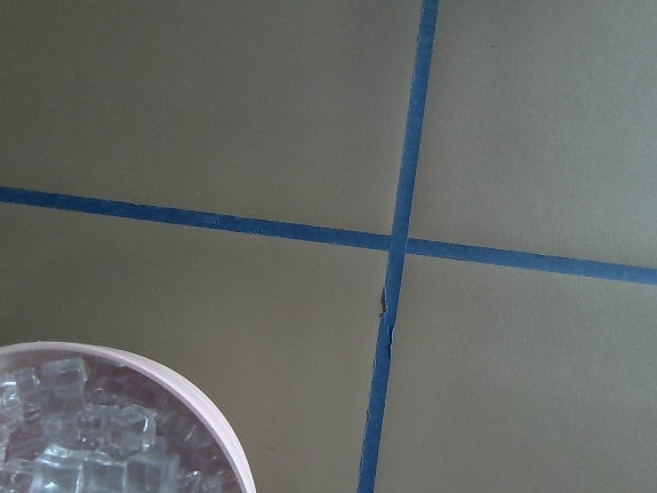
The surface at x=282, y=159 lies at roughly 342 millimetres from the camera.
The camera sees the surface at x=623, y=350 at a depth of 330 millimetres.
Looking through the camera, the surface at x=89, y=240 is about 347 millimetres away.
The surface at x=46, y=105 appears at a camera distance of 351 millimetres.
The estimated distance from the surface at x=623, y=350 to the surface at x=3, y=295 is 402 millimetres.
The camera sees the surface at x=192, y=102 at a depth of 346 millimetres.
